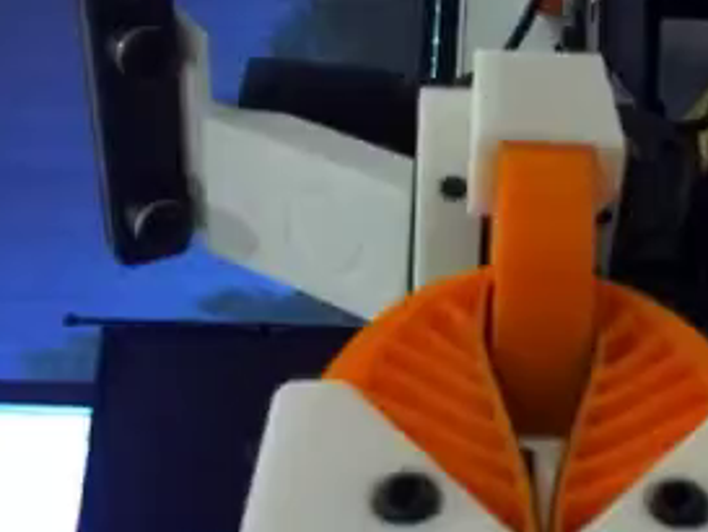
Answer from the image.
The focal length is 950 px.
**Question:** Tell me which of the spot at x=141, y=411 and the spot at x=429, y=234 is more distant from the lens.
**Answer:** spot at x=141, y=411

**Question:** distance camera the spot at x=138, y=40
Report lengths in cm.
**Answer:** 31

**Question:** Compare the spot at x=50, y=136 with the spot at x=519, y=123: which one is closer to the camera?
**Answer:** spot at x=519, y=123

